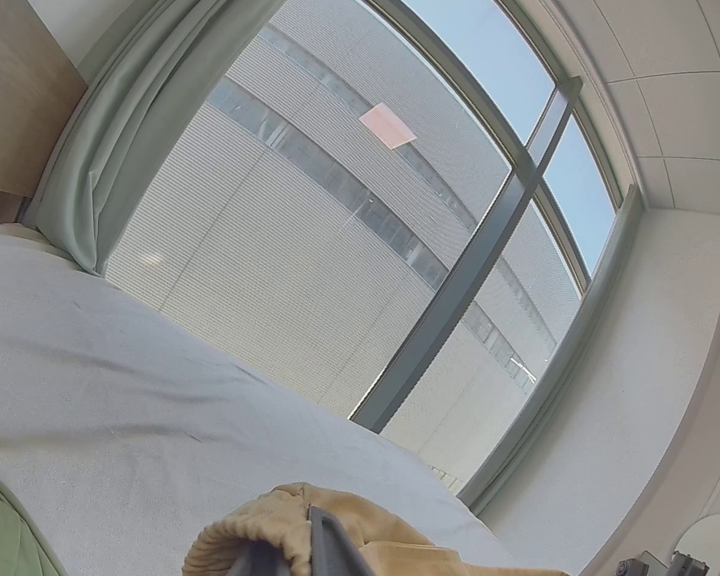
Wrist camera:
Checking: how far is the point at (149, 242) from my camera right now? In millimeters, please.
The point at (149, 242) lies at roughly 898 mm from the camera.

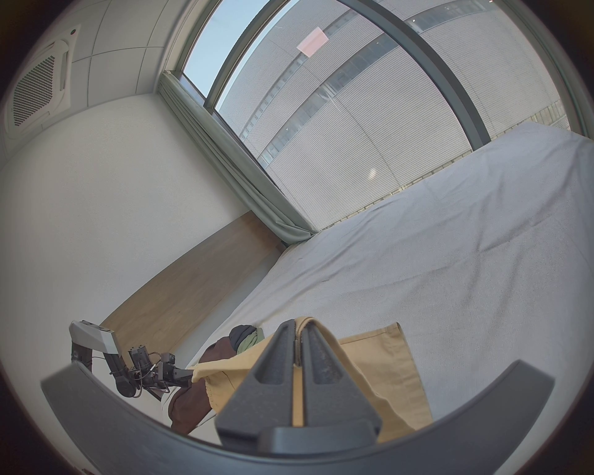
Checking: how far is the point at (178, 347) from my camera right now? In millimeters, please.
The point at (178, 347) lies at roughly 657 mm from the camera.

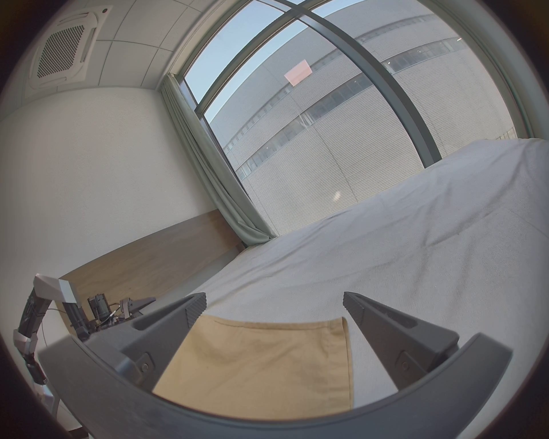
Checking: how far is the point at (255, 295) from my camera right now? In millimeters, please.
The point at (255, 295) lies at roughly 426 mm from the camera.

